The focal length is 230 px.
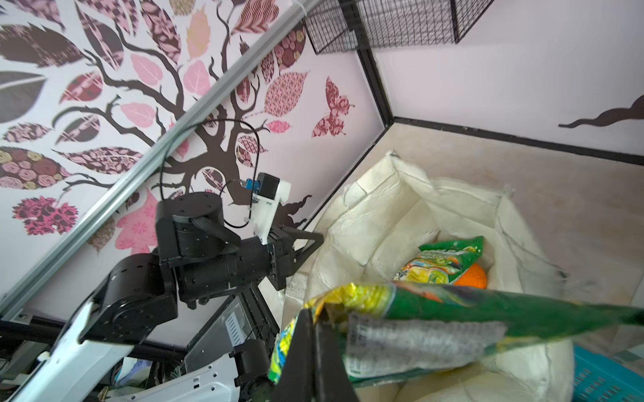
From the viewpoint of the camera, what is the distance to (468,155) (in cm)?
58.7

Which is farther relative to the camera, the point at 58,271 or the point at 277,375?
the point at 58,271

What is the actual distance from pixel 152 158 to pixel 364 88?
2.121 ft

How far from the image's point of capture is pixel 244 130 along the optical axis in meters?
0.599

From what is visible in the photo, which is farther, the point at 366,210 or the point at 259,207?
the point at 366,210

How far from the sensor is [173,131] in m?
0.487

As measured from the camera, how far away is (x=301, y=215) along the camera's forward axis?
812 mm

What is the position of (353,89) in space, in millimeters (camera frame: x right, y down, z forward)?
(133, -313, 745)

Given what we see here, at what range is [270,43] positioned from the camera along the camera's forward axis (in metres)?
0.532

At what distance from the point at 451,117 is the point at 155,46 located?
76.5 centimetres

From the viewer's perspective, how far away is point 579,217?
408 millimetres

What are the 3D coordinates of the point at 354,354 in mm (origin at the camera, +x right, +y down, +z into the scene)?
(17, 62, 91)

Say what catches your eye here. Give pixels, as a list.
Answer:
- blurred green snack packet [453,320]

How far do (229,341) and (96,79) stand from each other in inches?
25.73

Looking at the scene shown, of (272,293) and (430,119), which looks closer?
(272,293)

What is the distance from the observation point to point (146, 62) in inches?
17.62

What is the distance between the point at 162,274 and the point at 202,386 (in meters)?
0.252

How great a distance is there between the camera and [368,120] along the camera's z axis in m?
0.829
